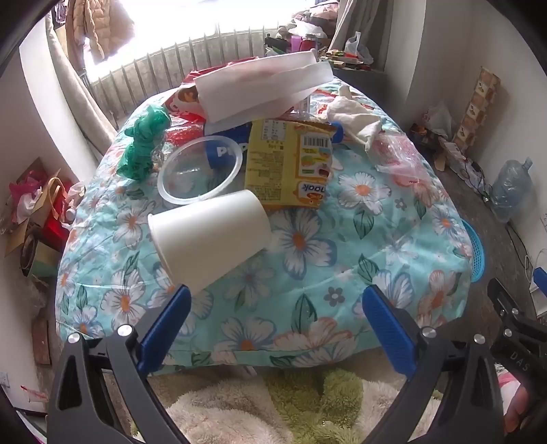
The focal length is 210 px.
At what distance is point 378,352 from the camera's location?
0.178 metres

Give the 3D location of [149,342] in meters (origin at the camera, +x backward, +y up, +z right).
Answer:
(-0.063, -0.044, -0.048)

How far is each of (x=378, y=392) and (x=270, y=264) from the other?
0.178m

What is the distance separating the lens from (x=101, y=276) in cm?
18.0

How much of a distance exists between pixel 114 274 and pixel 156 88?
240.8cm

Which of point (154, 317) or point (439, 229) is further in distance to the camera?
point (439, 229)

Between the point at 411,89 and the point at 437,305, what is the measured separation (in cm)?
141.7

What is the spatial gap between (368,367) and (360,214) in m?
0.166

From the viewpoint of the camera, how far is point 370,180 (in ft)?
0.785

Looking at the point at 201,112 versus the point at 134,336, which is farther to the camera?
the point at 201,112

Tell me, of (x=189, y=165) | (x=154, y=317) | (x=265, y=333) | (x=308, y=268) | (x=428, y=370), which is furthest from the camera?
(x=189, y=165)

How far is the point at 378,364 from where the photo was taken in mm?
168

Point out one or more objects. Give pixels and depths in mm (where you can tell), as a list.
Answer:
- floral quilt (307, 246): 198 mm
- coat (95, 30)

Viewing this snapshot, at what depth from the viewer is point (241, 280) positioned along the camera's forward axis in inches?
7.04

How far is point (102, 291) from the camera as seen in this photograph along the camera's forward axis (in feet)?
0.560

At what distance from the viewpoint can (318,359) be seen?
6.53 inches

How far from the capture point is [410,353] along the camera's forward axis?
56mm

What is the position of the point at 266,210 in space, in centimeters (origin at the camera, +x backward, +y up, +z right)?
(-21.8, 2.1, -0.7)
